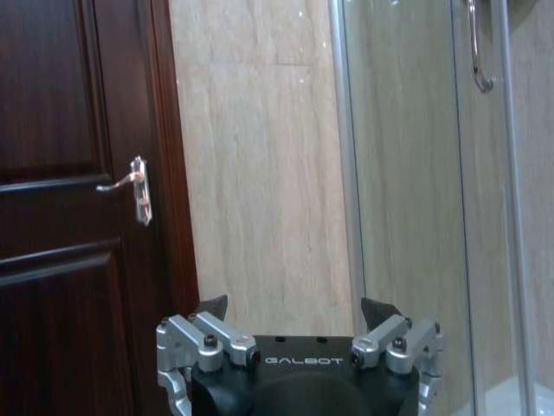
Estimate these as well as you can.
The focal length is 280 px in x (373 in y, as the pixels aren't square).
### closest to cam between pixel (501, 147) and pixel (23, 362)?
Should be pixel (501, 147).

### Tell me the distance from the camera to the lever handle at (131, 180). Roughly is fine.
Approximately 79 centimetres.

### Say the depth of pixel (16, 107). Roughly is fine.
I'd say 72 centimetres.

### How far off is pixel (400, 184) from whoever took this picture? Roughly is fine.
Somewhere near 96 centimetres.

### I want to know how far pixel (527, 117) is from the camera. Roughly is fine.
About 111 centimetres from the camera.

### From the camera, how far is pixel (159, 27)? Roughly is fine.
I'd say 72 centimetres.

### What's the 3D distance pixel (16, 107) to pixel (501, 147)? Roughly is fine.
Estimated: 111 centimetres.

